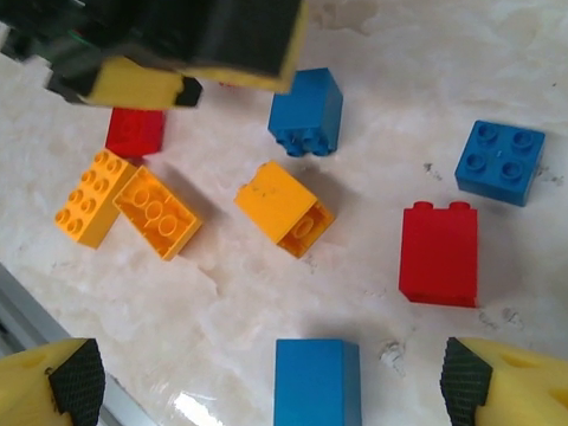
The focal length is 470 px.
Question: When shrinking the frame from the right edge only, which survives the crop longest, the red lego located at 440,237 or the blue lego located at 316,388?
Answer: The blue lego.

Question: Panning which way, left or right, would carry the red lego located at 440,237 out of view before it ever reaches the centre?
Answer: Left.

